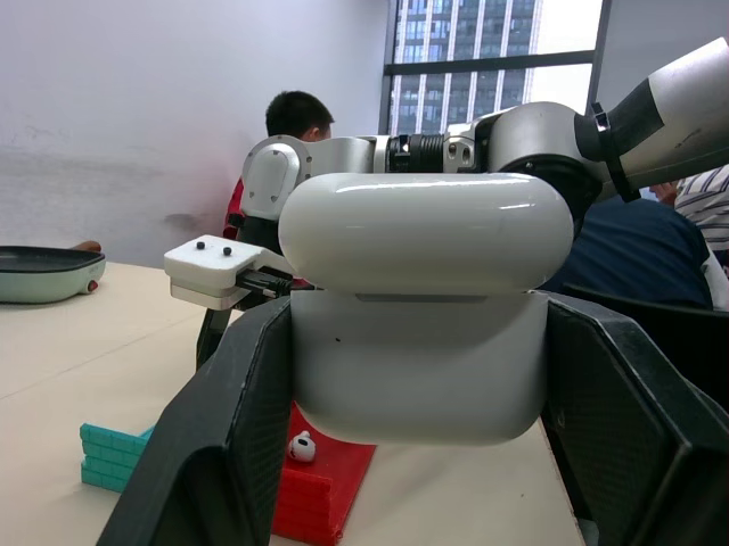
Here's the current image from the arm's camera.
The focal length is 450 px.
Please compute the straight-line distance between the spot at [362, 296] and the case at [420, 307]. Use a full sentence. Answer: Taking depth into account, the spot at [362, 296] and the case at [420, 307] are 11 mm apart.
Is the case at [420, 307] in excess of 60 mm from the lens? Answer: Yes
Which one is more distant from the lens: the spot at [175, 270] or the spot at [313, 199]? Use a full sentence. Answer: Given the spot at [175, 270] and the spot at [313, 199], the farther one from the lens is the spot at [175, 270].
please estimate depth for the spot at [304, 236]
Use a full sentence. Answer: The distance between the lens and the spot at [304, 236] is 75 mm.
